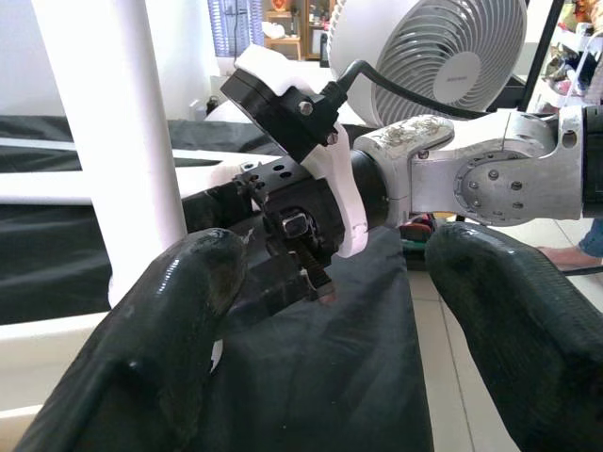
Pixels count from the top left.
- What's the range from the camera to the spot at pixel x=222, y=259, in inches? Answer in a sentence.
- The spot at pixel x=222, y=259 sits 3.5 inches from the camera.
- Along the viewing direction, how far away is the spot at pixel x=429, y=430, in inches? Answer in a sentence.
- The camera is separated from the spot at pixel x=429, y=430 by 8.8 inches.
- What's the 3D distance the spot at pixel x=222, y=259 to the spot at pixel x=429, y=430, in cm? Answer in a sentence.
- The distance from the spot at pixel x=222, y=259 to the spot at pixel x=429, y=430 is 19.8 centimetres.
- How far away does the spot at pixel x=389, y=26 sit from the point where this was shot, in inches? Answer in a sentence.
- Along the camera's viewing axis, the spot at pixel x=389, y=26 is 19.6 inches out.
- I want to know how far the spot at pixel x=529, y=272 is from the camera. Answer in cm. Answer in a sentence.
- The camera is separated from the spot at pixel x=529, y=272 by 6.9 centimetres.
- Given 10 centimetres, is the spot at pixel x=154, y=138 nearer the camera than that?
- no
